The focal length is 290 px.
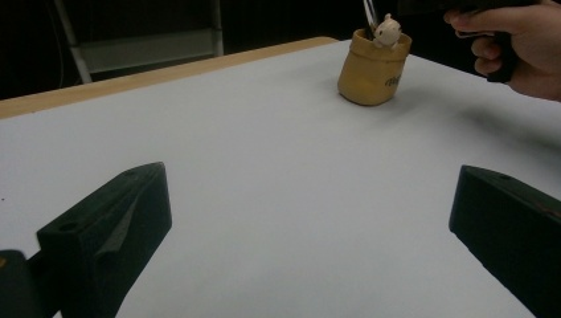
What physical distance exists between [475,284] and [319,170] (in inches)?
5.55

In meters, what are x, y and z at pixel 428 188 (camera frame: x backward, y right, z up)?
(-0.256, 0.133, -0.027)

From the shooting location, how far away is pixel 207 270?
0.180m

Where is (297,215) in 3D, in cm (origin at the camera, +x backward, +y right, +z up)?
(-22.2, 1.3, -4.4)

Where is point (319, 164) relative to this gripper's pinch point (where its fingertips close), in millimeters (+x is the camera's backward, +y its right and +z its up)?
(-159, 27, 1)

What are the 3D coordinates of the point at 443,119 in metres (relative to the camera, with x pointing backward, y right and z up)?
(-0.358, 0.206, 0.049)

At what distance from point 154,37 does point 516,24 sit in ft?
5.539

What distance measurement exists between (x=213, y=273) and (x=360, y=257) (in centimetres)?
9.8

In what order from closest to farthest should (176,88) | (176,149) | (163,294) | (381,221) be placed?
1. (163,294)
2. (381,221)
3. (176,149)
4. (176,88)

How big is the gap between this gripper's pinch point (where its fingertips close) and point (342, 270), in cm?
10.4

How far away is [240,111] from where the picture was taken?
0.343m

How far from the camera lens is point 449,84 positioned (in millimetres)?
453

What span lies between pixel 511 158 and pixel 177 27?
1.739m

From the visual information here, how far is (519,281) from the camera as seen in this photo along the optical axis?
0.070m

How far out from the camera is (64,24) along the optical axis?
126.6cm

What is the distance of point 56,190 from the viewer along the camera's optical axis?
22.4 centimetres

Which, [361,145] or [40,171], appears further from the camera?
[361,145]

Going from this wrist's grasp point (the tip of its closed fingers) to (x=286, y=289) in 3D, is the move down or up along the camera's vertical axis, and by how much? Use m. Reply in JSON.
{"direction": "down", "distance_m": 0.073}

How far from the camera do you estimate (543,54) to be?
0.272m

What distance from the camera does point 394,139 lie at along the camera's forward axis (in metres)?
0.314

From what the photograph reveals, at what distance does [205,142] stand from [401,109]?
253 millimetres

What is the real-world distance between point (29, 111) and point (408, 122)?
0.457 meters

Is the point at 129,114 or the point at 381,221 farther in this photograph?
the point at 129,114

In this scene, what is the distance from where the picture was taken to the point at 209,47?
69.78 inches

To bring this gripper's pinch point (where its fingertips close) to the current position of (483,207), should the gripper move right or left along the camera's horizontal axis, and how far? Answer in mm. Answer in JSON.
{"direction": "right", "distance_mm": 45}

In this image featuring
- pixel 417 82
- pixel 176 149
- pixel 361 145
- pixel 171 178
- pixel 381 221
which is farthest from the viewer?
pixel 417 82

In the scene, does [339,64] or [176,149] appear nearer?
[176,149]
